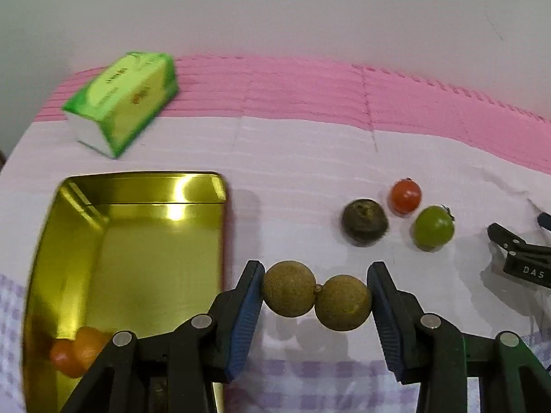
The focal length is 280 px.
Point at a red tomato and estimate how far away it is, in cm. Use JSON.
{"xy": [406, 196], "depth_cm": 25.0}
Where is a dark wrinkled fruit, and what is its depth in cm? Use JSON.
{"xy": [365, 222], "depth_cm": 22.7}
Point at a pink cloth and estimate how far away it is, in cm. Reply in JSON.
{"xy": [363, 94], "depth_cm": 36.6}
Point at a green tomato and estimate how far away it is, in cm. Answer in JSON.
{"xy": [433, 227], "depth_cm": 23.0}
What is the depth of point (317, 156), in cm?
29.3
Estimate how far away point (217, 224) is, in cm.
23.3
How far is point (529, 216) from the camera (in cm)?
28.6
